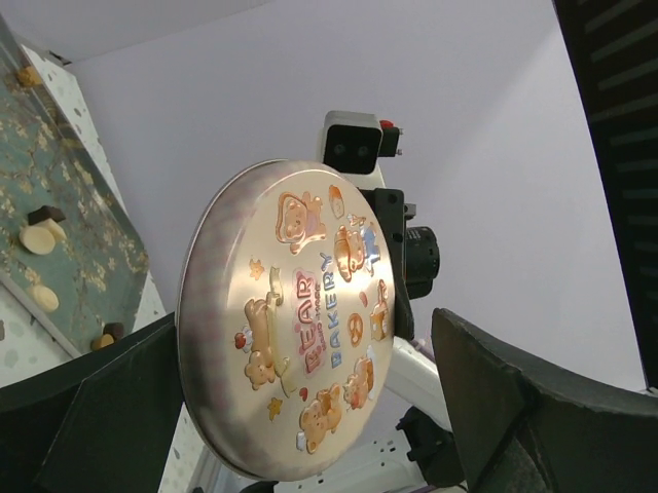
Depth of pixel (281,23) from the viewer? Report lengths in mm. 757 millimeters
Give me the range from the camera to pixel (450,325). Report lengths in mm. 125 millimeters
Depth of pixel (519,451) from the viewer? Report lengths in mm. 80 millimeters
